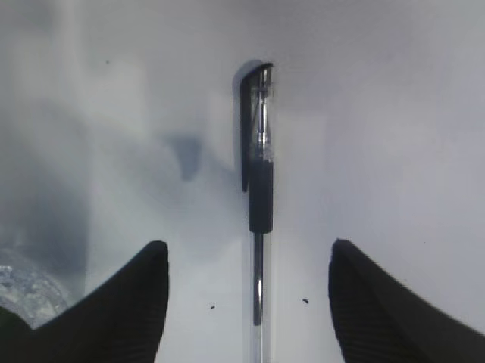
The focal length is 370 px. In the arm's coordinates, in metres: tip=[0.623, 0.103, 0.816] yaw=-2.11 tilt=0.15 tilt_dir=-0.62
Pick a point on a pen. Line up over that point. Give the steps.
Pen: at (259, 197)
Where the gripper would land: (247, 224)
Error right in the image ~ 0.005 m
Error up in the image ~ 0.013 m
Image right, in the arm's axes = (cos(yaw), sin(yaw)) = (cos(-2.11), sin(-2.11)) = (-0.513, -0.858)
Image up, in the arm's axes = (-sin(yaw), cos(yaw)) = (0.858, -0.513)
Move = error right * image right + error up * image up = 0.005 * (-0.513, -0.858) + 0.013 * (0.858, -0.513) = (0.009, -0.011) m
New position = tip + move = (0.623, 0.103) + (0.009, -0.011) = (0.632, 0.092) m
Distance to move = sqrt(0.009**2 + (-0.011)**2) = 0.014 m
Lined up before moving (within 0.02 m)? 0.014 < 0.02, so yes
